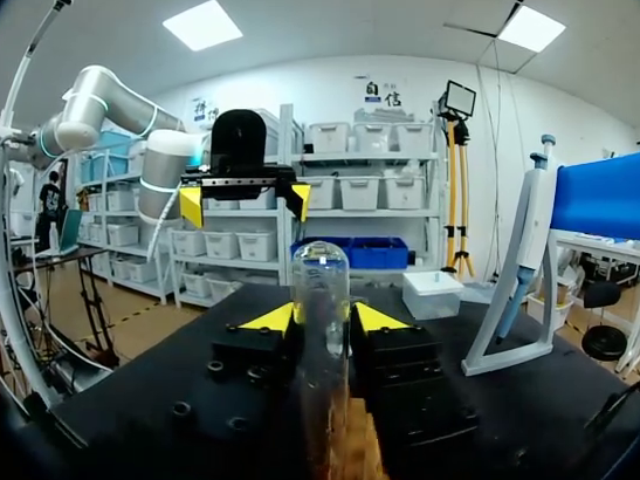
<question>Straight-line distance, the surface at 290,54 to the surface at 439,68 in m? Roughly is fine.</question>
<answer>About 1.6 metres.</answer>
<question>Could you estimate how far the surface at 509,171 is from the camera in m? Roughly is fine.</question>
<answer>About 2.0 metres.</answer>
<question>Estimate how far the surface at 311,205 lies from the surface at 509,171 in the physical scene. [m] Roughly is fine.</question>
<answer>About 2.1 metres.</answer>
